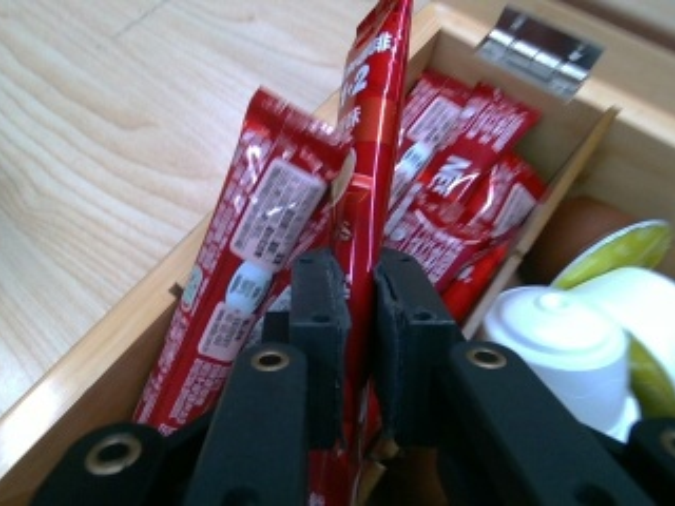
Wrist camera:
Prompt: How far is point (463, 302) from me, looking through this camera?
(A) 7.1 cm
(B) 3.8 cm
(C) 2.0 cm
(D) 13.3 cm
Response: D

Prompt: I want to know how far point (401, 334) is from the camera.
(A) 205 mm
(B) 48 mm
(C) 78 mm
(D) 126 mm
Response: C

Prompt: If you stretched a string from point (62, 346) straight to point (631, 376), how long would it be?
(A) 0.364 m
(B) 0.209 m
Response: B

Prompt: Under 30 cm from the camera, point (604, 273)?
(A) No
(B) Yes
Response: B

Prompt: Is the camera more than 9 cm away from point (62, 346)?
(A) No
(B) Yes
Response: B

